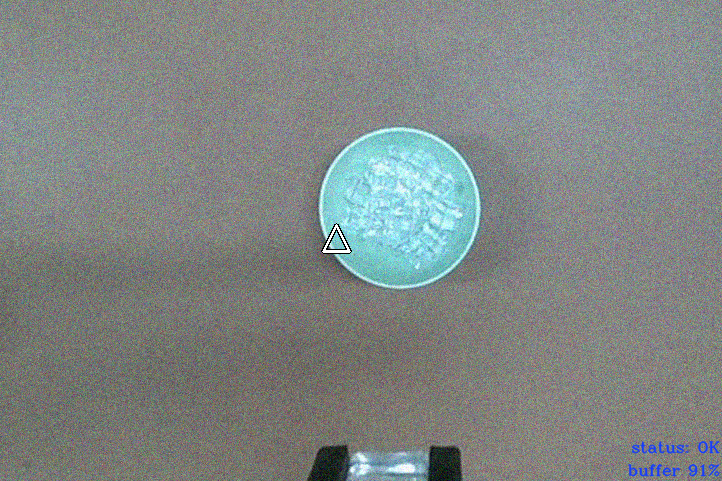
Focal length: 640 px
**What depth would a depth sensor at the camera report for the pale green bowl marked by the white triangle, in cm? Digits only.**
55.5

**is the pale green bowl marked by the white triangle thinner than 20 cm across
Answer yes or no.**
yes

